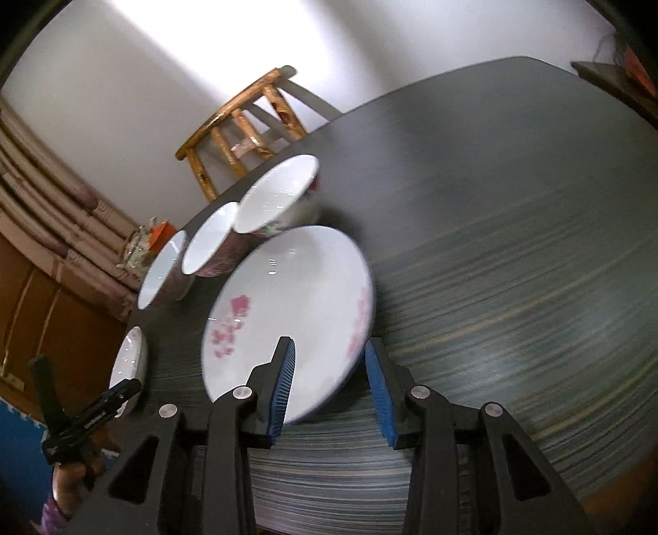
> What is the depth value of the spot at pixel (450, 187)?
7.7 in
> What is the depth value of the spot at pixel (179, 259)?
12.4 in
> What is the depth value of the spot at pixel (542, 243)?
5.0 in
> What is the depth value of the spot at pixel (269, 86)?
18.4 in
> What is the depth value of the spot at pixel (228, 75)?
17.8 in
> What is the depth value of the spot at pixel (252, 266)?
9.4 in
